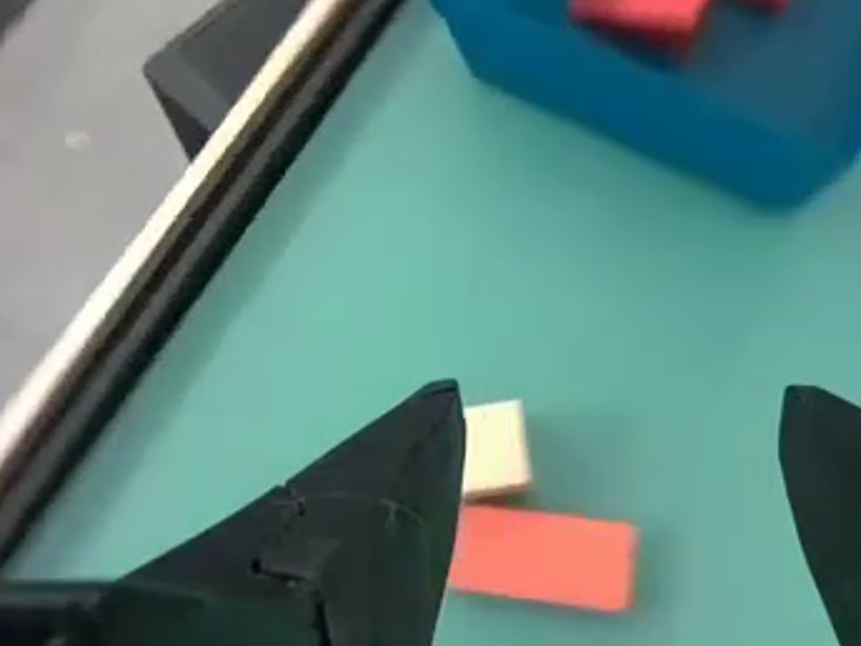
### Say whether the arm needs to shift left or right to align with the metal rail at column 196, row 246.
Left.

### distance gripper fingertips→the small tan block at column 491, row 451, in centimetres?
18.1 cm.

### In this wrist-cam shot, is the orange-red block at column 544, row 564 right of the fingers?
No.

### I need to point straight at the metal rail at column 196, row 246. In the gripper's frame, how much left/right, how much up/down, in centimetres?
Left by 15.8 cm, then down by 4.7 cm.

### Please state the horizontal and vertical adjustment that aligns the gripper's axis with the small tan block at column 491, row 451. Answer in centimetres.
Left by 3.2 cm, then down by 9.9 cm.

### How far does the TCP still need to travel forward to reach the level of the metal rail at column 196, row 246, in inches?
8.7 in.

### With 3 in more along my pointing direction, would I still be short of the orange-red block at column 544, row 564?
Yes.

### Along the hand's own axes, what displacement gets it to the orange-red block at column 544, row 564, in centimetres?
Left by 1.4 cm, then down by 13.6 cm, then forward by 13.5 cm.

